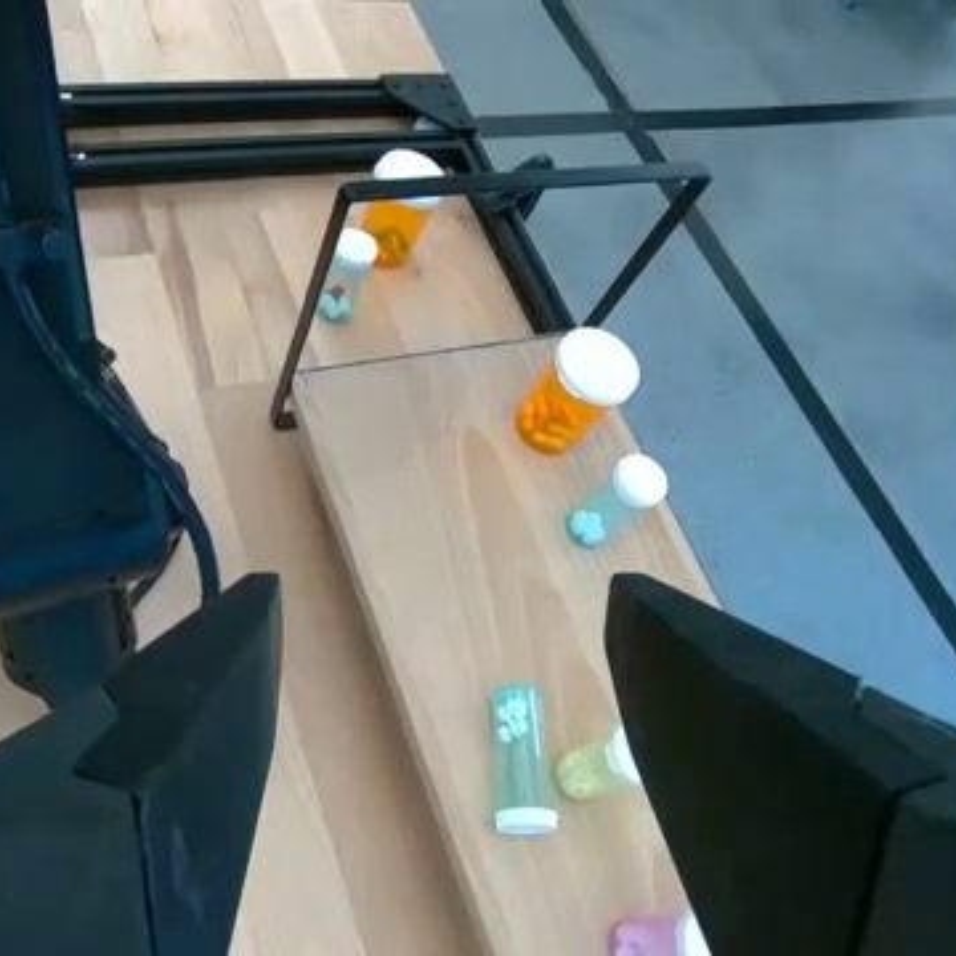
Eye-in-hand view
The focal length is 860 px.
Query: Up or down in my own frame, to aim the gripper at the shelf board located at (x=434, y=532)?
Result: down
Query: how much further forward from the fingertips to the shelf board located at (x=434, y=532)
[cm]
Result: 31.5
